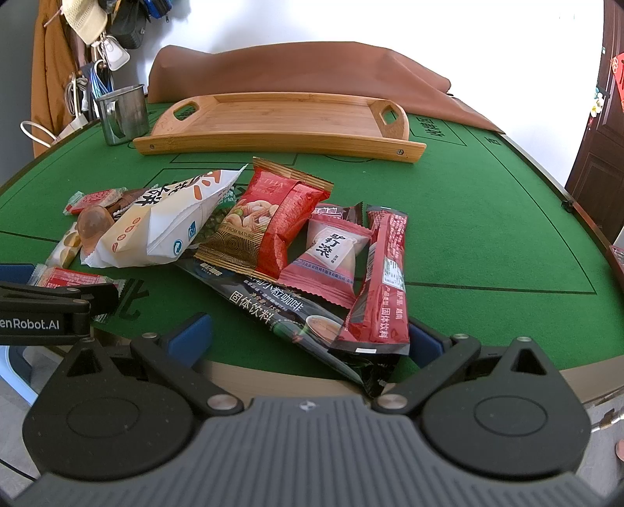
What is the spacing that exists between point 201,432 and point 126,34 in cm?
106.7

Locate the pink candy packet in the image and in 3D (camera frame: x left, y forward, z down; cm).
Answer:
[332, 254], at (-1.4, 17.3, 0.2)

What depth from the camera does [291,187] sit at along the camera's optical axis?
0.622 feet

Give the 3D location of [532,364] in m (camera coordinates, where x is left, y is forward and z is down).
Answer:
(-0.068, 0.064, 0.034)

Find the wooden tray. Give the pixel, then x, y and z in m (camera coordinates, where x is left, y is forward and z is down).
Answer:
(281, 144), at (0.032, 0.328, -0.126)

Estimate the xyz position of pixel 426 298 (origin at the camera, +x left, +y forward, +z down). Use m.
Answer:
(-0.077, 0.179, 0.031)

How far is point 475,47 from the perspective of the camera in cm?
75.0

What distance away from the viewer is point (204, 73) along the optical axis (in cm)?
54.8

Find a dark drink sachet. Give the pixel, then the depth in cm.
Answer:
[273,308], 15.0 cm

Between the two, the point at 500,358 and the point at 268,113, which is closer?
the point at 500,358

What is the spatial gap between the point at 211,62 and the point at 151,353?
26.88 inches

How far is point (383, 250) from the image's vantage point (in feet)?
0.61

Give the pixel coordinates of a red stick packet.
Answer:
[384, 281]

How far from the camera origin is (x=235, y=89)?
0.56 meters

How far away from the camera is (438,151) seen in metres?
0.38

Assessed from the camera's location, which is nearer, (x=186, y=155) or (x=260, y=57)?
(x=186, y=155)

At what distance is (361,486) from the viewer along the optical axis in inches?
1.36

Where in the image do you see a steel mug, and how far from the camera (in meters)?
[123, 113], 0.363 meters

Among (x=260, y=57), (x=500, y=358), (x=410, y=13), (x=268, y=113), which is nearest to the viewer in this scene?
(x=500, y=358)

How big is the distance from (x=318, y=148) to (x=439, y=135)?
0.26 m

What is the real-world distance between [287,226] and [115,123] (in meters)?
0.40

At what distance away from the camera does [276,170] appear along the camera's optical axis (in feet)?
0.67
